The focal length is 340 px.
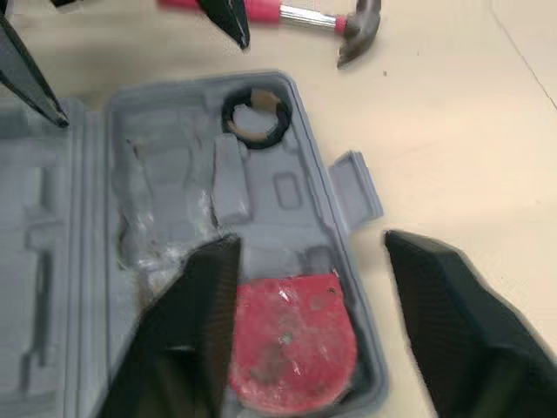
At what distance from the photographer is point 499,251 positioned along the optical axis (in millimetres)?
199

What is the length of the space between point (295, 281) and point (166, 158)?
10.6cm

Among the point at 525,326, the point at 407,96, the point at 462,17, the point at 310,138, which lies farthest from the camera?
the point at 462,17

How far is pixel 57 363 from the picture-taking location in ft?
0.492

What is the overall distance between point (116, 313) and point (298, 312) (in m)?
0.085

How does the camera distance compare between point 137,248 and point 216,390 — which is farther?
point 137,248

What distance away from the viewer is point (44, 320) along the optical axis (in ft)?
0.514

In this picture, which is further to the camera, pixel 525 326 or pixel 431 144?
pixel 431 144

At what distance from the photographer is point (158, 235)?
0.183m

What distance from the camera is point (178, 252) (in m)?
0.180

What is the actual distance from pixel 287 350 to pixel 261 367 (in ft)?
0.045

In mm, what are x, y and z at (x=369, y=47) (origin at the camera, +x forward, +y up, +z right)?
(266, 124, 69)

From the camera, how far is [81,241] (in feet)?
0.567

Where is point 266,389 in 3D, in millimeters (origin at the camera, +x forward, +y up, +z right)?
(143, -76, -6)

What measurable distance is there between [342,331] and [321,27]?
9.02 inches

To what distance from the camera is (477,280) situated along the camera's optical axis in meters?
0.070

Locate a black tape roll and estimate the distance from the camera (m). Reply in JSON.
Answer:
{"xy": [254, 118], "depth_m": 0.217}

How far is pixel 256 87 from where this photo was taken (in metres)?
0.222
